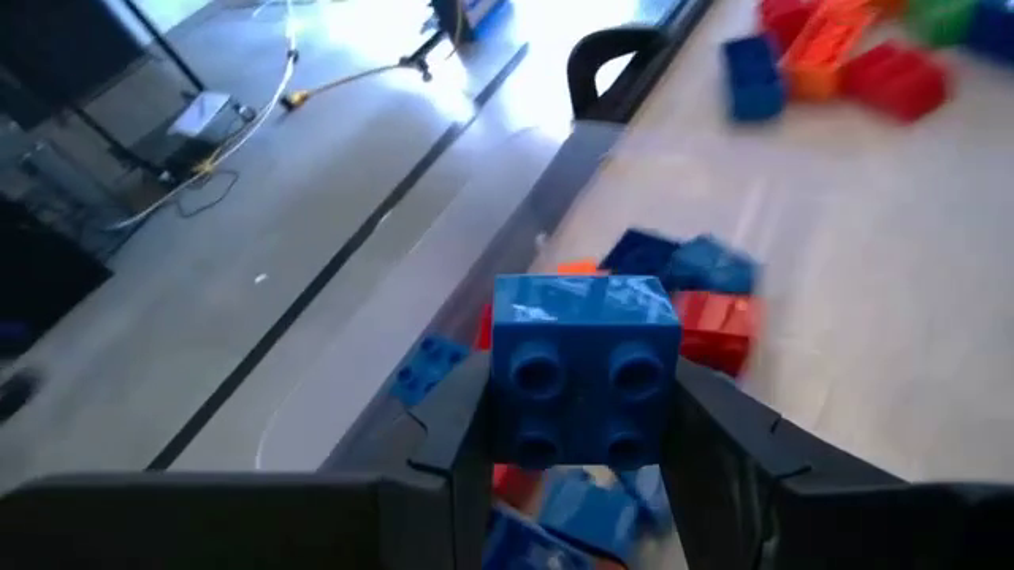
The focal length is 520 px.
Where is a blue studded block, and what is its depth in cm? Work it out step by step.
Location: (438, 355)
Edges: (396, 396), (449, 342)
Apparent size = √((449 − 396)² + (396 − 342)²) = 76 px
Real size ≈ 3.3 cm
Depth = focal length × real size / apparent size = 520 × 3.3 / 76 = 22.6 cm
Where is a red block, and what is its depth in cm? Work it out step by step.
Location: (895, 79)
Edges: (882, 112), (910, 48)
Apparent size = √((910 − 882)² + (112 − 48)²) = 70 px
Real size ≈ 3.8 cm
Depth = focal length × real size / apparent size = 520 × 3.8 / 70 = 28.2 cm
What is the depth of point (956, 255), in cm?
23.1
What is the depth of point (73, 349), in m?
1.94
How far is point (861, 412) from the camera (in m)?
0.20
